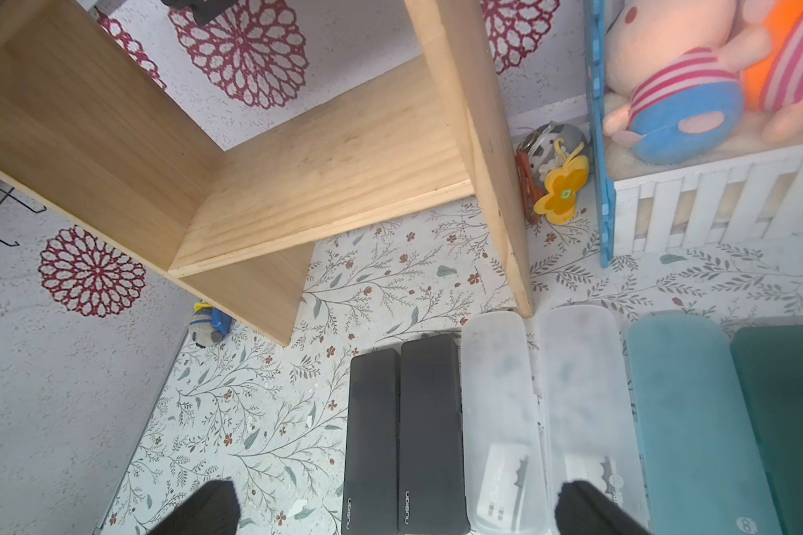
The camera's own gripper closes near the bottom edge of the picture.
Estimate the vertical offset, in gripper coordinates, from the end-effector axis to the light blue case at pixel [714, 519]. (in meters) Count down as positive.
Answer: 0.169
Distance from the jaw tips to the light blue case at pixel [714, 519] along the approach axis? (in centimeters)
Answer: 11.0
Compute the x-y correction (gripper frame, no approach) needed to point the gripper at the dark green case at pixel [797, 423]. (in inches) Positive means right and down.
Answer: [11.8, 4.1]
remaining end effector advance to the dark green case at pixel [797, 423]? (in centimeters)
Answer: 13.6
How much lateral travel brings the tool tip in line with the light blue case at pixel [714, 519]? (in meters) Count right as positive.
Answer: 0.242
